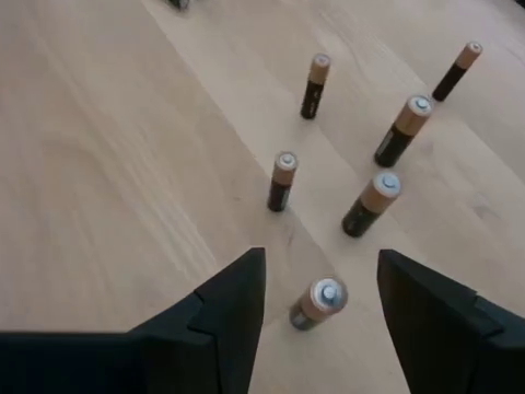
How far forward, along the gripper's axis, is the battery located at (416, 111) from the tips of the jaws? That'd be 8.1 centimetres.
What two moves in the plane perpendicular to the gripper's axis would put the TCP in line with the battery located at (416, 111)? Adjust 5.0 centimetres right and 3.4 centimetres up.
